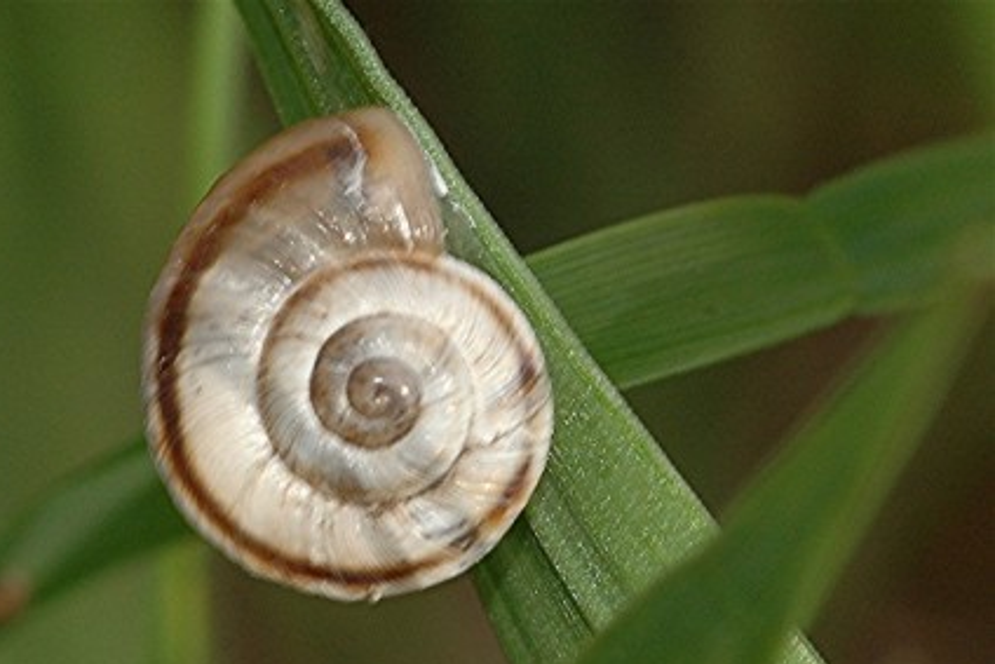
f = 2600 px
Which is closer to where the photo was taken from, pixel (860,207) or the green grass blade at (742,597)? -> The green grass blade at (742,597), by the look of it.
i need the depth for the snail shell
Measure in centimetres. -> It's about 8.5 centimetres away.
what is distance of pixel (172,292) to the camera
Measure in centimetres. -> It's roughly 8.5 centimetres from the lens.
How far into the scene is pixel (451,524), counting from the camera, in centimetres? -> 8.3 centimetres from the camera.
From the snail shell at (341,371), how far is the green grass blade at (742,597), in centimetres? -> roughly 2.3 centimetres
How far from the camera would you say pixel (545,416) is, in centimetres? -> About 8.0 centimetres.
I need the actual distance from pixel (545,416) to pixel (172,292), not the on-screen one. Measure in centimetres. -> Straight line: 1.4 centimetres.
